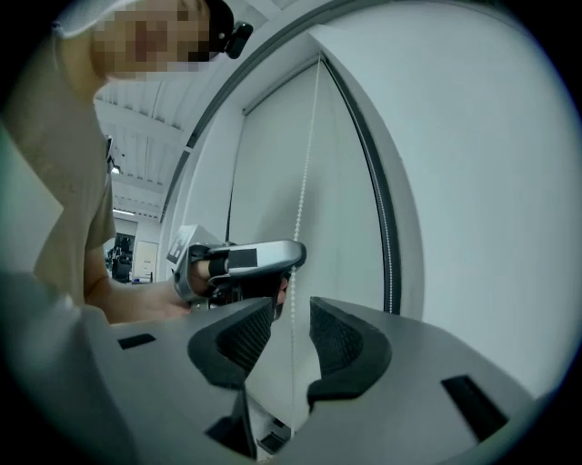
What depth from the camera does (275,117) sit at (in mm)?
684

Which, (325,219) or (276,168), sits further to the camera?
(276,168)

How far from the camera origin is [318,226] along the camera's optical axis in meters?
0.39

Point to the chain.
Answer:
(300, 210)

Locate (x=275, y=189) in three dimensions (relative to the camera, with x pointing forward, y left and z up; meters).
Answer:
(0.547, 0.057, 0.173)

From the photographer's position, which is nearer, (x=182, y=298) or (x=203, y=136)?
(x=182, y=298)

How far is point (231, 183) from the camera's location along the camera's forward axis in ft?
2.75

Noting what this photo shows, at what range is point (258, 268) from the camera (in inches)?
5.16

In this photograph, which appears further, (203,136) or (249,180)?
(203,136)

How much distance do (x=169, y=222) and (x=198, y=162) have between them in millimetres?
2485

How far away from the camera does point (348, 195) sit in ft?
1.17

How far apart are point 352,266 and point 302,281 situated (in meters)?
0.15

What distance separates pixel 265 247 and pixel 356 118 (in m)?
0.55

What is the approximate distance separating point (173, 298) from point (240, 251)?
0.13m

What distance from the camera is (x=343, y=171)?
38.0 centimetres

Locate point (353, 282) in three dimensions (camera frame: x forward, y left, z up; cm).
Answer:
(30.9, -15.5, -12.6)

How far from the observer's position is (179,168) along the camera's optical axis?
1.75 m

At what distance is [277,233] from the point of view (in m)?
0.49
